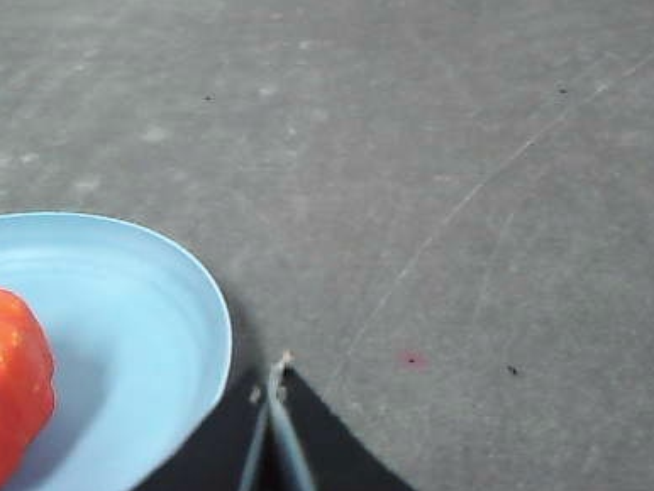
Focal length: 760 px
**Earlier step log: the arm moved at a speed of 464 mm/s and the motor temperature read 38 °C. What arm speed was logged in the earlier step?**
The logged arm speed was 464 mm/s.

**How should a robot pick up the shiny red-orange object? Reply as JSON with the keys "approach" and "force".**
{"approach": "from above, gripping its sides", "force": "gentle"}

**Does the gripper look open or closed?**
Closed, tips together

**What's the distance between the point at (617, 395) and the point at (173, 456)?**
22.5 centimetres

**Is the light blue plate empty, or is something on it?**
The plate has a shiny red-orange object on it.

